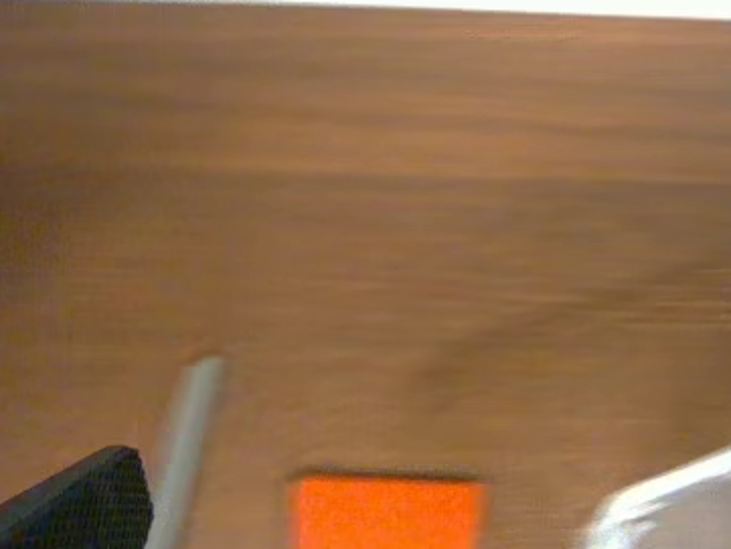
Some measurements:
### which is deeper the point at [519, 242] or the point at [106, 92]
the point at [106, 92]

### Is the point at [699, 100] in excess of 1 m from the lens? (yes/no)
no

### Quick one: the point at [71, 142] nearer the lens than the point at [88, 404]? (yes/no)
no

